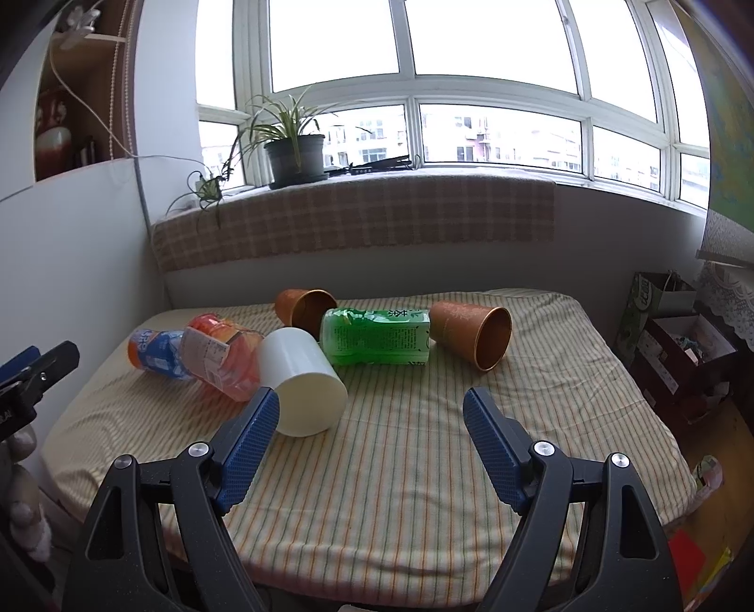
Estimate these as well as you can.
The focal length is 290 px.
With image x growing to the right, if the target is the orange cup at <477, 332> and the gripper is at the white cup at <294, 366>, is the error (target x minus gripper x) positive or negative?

positive

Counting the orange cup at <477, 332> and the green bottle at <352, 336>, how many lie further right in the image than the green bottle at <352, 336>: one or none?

one

